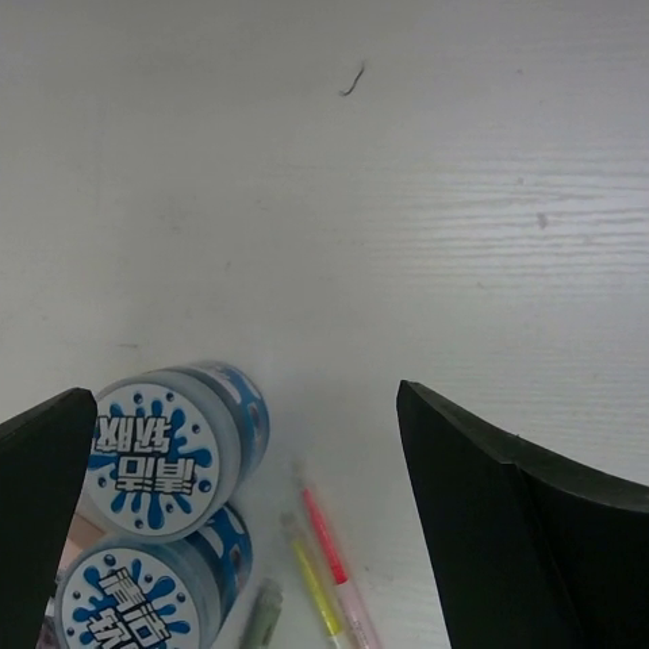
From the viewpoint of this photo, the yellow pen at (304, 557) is twenty-five centimetres away.
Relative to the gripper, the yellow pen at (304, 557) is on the right.
